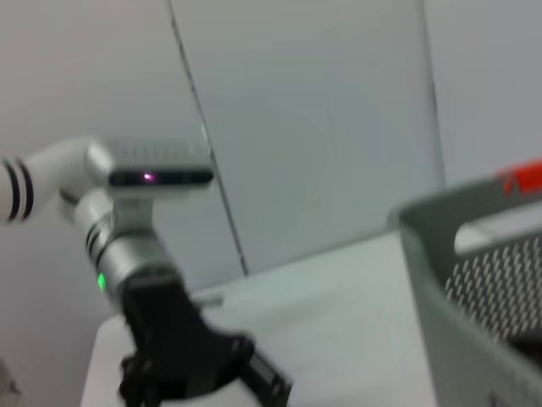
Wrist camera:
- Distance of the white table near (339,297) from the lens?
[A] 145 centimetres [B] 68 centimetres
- B
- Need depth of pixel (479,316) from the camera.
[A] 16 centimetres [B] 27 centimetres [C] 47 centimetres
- C
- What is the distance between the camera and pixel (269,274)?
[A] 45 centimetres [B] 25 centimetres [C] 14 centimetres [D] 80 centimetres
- D
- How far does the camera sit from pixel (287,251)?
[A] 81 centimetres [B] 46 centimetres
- A
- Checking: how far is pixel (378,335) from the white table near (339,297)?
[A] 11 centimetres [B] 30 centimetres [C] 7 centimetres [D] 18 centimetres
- A
